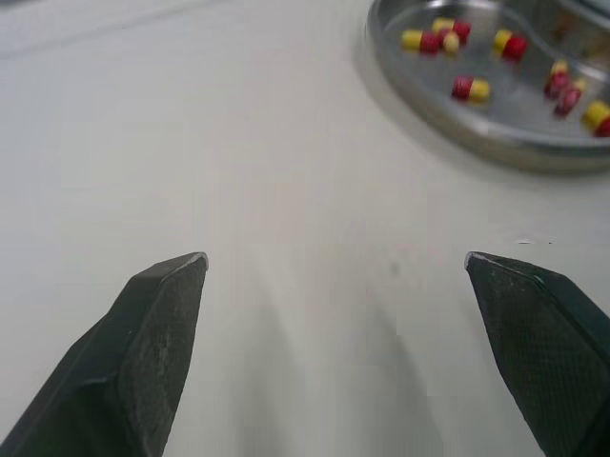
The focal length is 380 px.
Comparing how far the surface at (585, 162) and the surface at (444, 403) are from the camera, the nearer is the surface at (444, 403).
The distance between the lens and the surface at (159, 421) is 67 millimeters.
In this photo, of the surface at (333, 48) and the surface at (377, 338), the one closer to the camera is the surface at (377, 338).
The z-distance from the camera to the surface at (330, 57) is 229 millimeters.
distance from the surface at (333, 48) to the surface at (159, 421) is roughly 228 millimeters
